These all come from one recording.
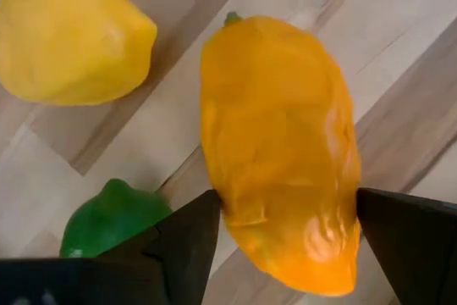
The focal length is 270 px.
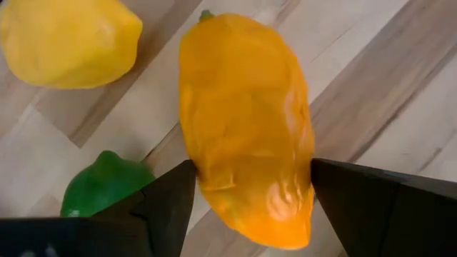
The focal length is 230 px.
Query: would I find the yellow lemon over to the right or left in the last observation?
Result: left
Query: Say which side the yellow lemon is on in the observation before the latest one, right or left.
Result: left
